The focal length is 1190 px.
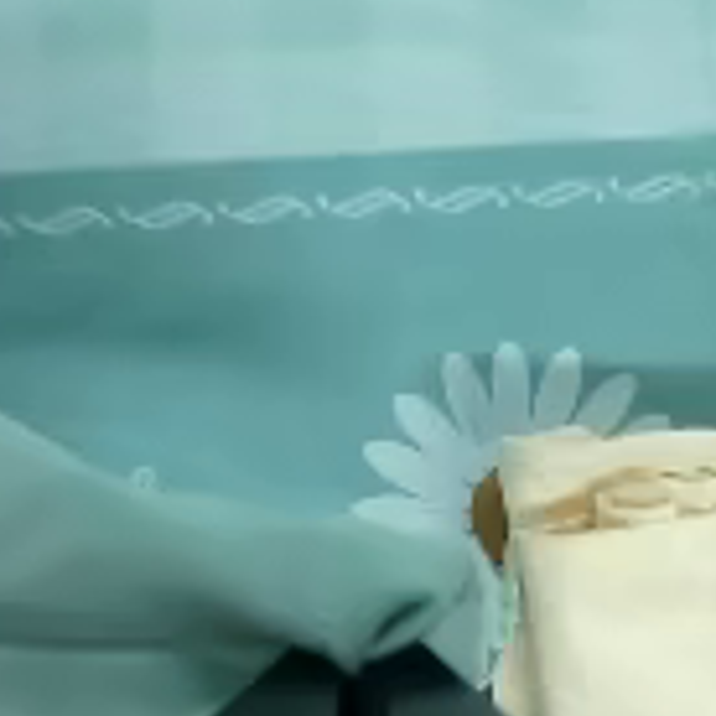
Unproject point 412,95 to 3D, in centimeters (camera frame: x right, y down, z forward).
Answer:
(2.0, -9.7, 44.8)

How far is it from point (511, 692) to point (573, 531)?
0.183 feet

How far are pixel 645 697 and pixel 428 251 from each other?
0.17 m

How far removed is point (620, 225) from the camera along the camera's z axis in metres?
0.44

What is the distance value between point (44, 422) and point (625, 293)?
216 mm

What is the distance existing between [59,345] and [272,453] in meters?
0.09

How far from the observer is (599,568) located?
38.2 centimetres

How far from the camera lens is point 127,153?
438 mm

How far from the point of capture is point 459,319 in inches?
17.08

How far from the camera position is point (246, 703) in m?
0.15

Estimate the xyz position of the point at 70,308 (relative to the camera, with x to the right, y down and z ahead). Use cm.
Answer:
(-10.3, -1.8, 42.6)

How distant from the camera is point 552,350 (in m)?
0.43

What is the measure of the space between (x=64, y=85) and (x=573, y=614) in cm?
26.2

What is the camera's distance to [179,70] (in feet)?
1.46

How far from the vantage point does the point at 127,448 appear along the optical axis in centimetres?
41.7

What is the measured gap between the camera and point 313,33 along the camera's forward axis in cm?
45.0

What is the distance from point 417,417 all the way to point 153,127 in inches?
5.68

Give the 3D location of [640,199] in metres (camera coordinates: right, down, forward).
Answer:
(0.105, -0.059, 0.446)
